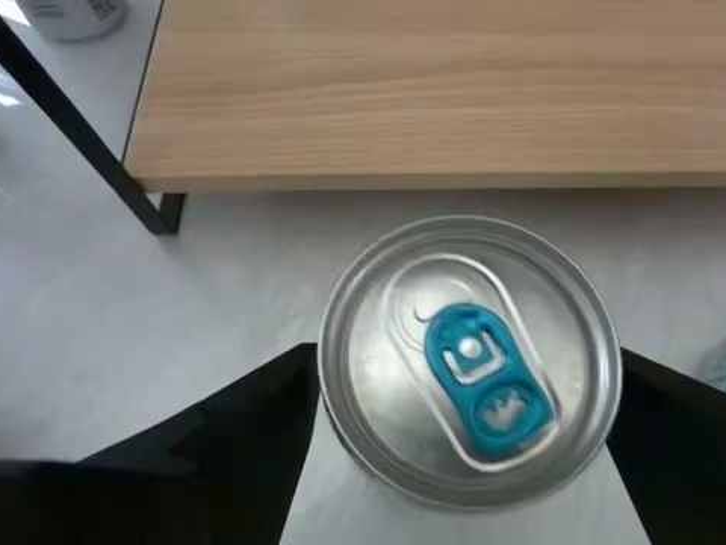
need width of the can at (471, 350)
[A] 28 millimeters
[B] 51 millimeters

[B]

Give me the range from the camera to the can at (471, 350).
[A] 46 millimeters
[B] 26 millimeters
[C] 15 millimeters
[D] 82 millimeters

[D]

